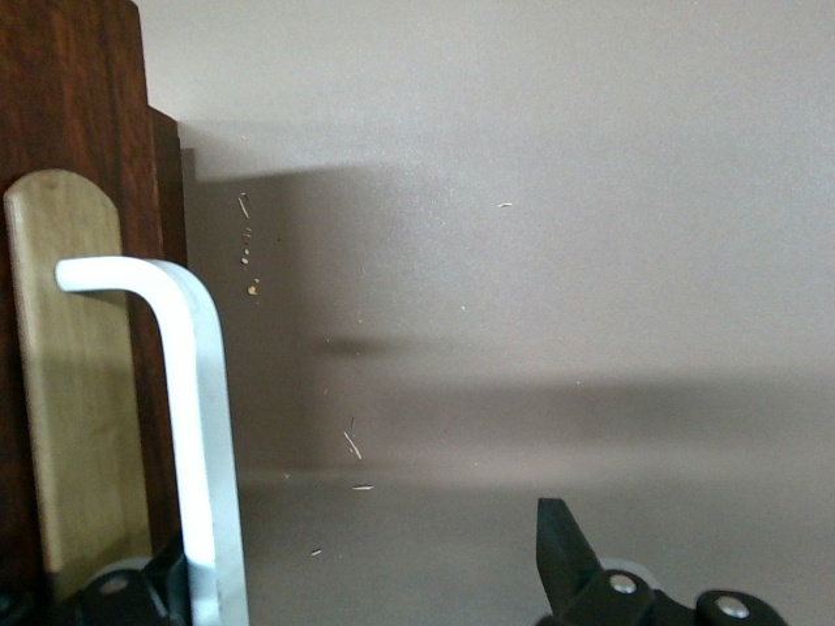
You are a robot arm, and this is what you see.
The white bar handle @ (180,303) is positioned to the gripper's left.
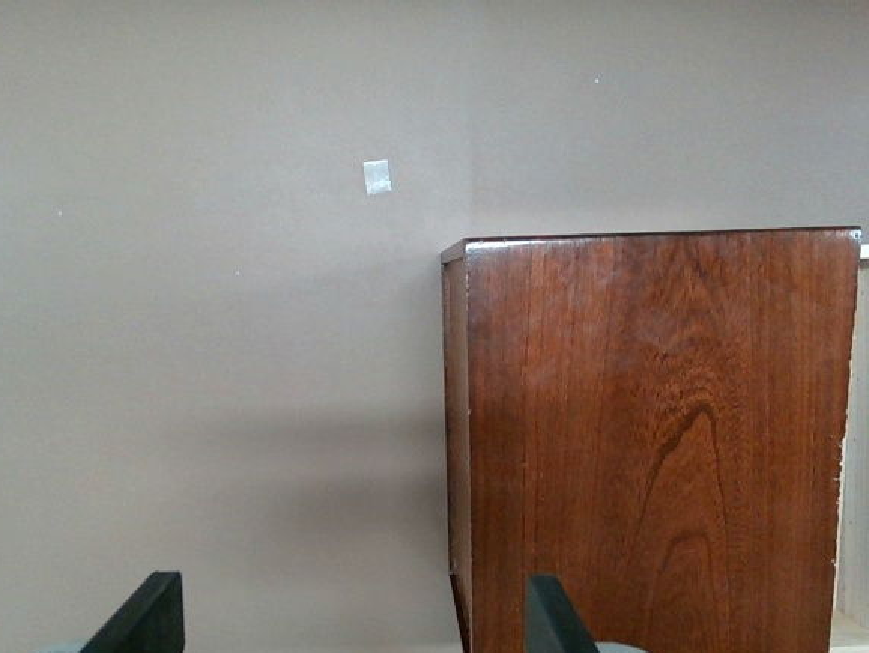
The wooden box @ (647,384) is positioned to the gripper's right.
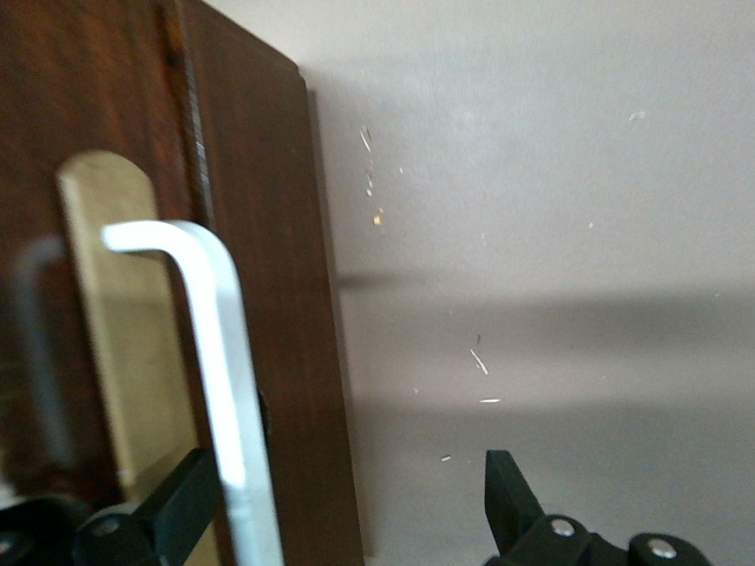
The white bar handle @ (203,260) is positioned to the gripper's left.
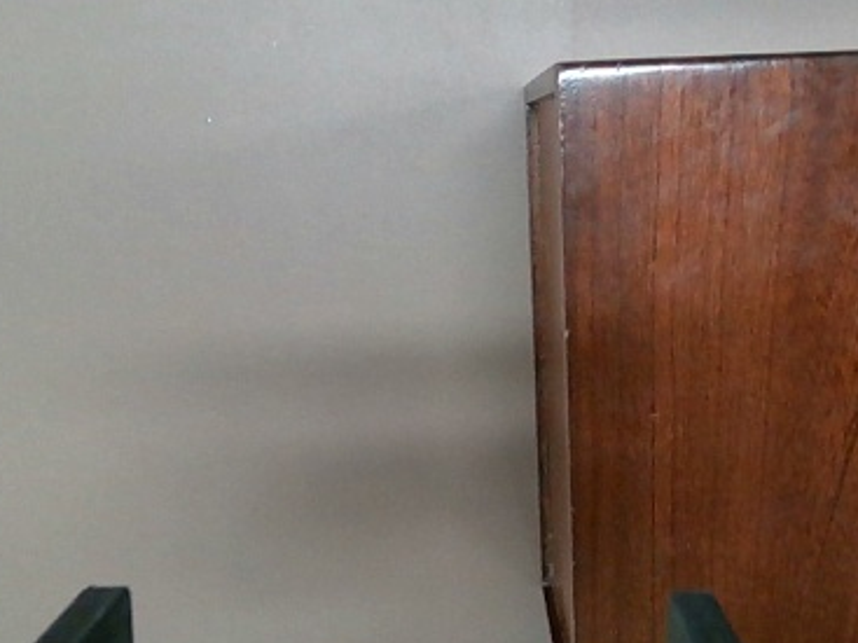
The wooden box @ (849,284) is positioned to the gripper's right.
